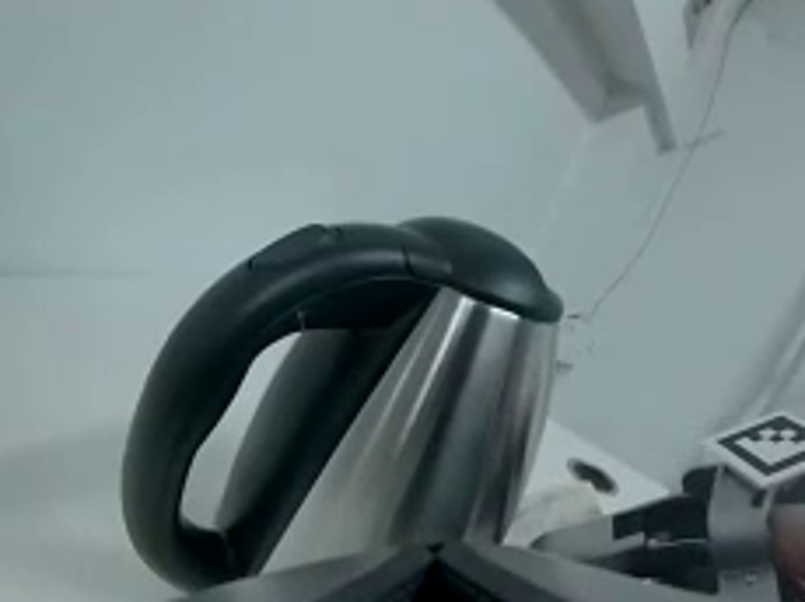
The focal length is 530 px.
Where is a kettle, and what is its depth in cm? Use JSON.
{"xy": [362, 404], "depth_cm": 20.5}
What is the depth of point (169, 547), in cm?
18.3
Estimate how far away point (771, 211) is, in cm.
178.6
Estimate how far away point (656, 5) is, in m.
0.99
